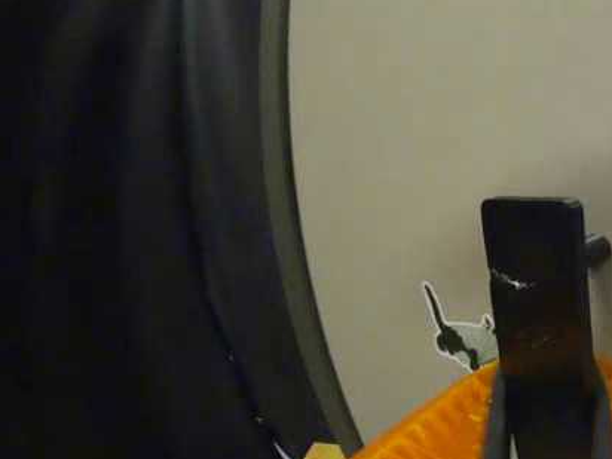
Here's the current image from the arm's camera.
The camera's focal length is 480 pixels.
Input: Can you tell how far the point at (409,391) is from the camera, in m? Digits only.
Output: 0.253
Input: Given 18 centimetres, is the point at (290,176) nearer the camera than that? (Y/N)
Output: N.
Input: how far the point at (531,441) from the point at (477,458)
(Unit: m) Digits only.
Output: 0.039
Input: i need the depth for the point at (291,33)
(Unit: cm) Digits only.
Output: 28.6
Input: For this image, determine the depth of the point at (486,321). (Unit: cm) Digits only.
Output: 18.5
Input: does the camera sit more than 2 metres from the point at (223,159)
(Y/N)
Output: N.
